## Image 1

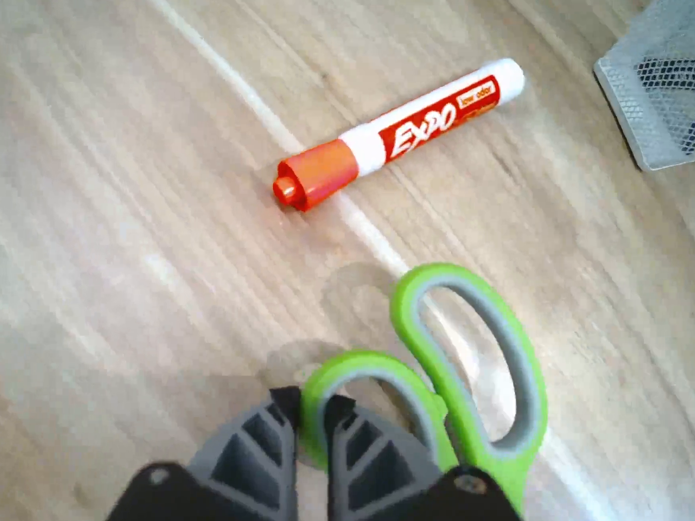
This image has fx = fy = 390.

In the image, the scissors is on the right.
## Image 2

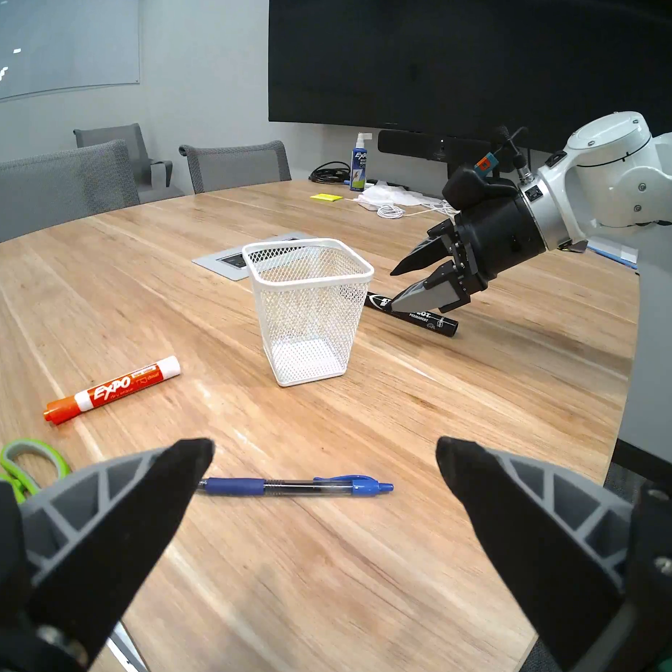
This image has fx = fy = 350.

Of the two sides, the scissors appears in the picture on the left.
